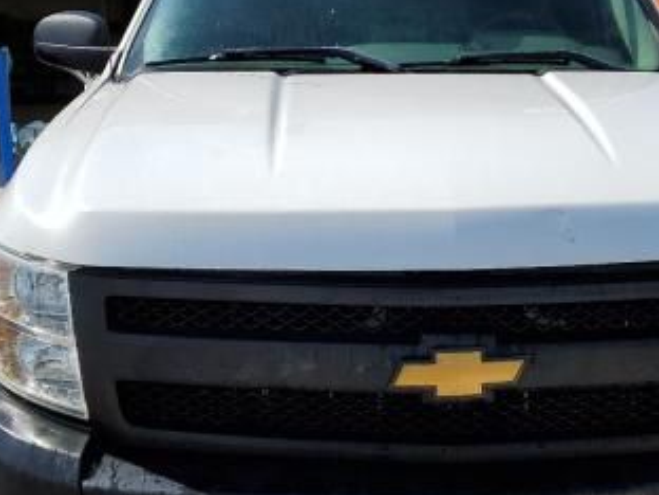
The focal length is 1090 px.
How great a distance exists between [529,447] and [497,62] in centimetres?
141

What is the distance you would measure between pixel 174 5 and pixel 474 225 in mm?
1786

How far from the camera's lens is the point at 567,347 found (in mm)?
1998

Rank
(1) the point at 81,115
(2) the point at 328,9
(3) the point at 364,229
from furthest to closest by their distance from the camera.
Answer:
1. (2) the point at 328,9
2. (1) the point at 81,115
3. (3) the point at 364,229

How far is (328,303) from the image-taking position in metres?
1.98

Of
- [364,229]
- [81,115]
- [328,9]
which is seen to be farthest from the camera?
[328,9]

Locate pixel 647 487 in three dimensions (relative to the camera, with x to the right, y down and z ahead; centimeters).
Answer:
(60, 45, 200)

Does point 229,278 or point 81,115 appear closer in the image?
point 229,278

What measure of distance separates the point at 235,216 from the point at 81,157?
1.67ft

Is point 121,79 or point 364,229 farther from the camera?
point 121,79

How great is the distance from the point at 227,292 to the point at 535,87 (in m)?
1.21

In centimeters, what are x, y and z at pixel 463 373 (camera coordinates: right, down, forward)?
(25, 23, 198)

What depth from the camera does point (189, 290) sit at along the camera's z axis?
2.00 m

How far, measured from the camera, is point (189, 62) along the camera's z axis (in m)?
3.15

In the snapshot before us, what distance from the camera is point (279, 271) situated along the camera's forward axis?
198 centimetres

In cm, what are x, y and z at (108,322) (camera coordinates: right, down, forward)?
(-41, 14, 205)

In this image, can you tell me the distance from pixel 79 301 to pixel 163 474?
0.36m

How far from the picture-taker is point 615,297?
78.2 inches

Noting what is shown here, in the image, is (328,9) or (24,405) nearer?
(24,405)

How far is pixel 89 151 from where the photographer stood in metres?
2.38

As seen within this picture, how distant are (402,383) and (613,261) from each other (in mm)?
452

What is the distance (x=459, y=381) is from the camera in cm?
199

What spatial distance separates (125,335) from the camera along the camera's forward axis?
6.71 feet
